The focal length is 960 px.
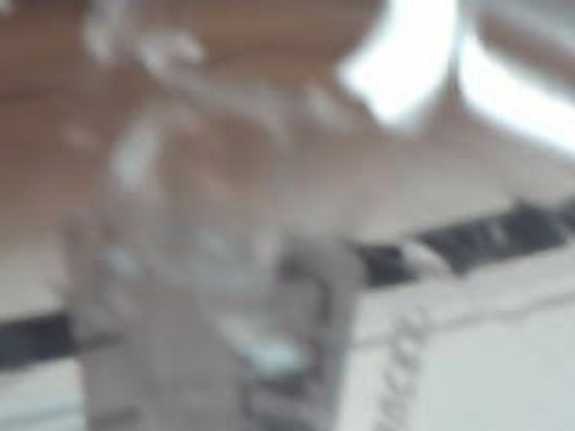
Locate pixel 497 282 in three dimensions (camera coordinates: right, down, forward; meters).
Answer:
(0.052, 0.017, 0.238)

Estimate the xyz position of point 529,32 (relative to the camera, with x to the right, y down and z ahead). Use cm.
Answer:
(7.1, -5.3, 29.2)

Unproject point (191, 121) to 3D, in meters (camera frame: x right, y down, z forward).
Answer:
(-0.027, -0.026, 0.269)

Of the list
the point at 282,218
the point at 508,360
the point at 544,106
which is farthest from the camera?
the point at 544,106

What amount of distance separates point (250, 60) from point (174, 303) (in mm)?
86

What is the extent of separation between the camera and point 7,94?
27.5 centimetres

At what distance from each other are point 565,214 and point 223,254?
0.089m

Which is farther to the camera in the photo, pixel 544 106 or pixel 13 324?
pixel 544 106

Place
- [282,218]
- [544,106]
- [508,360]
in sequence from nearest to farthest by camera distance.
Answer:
[508,360] < [282,218] < [544,106]

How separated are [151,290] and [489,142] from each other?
10.1 cm

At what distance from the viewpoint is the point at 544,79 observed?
11.02 inches

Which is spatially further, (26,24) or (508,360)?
(26,24)

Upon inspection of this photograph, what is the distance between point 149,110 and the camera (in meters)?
0.272

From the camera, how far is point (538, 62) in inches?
11.19

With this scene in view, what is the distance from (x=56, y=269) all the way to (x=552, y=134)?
0.137 m

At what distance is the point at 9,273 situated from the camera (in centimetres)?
23.6

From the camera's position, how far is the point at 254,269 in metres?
0.236

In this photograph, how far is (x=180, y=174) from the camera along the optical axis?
0.842 ft

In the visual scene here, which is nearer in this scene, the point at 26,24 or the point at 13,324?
the point at 13,324

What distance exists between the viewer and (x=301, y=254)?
0.240m

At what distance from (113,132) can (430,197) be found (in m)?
0.088

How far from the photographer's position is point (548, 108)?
0.272 metres

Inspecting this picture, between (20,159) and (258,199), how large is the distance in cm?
6.6
